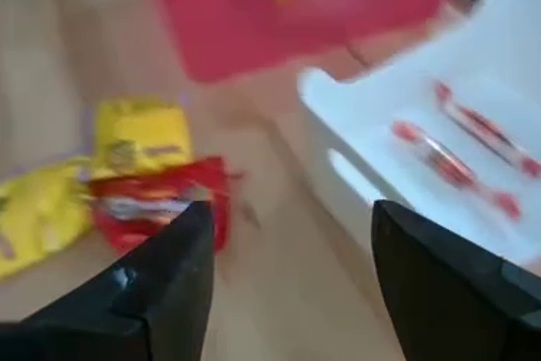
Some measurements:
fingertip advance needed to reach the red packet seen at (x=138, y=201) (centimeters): 15.0
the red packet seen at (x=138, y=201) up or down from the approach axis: down
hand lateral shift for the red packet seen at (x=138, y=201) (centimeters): left: 8.1
